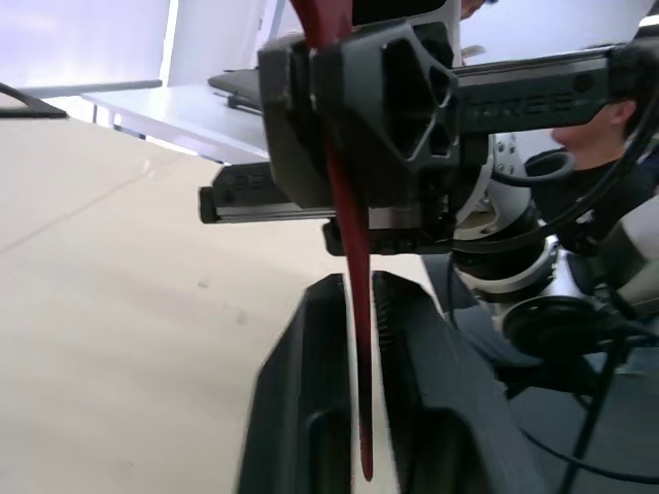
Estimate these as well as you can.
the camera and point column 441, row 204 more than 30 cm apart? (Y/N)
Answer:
N.
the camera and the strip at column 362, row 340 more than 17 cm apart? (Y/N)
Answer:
N.
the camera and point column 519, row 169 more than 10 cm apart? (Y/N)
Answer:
Y.
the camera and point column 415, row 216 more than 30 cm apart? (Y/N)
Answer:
N.
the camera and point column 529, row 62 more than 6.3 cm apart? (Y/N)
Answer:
Y.
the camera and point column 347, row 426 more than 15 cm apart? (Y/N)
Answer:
N.
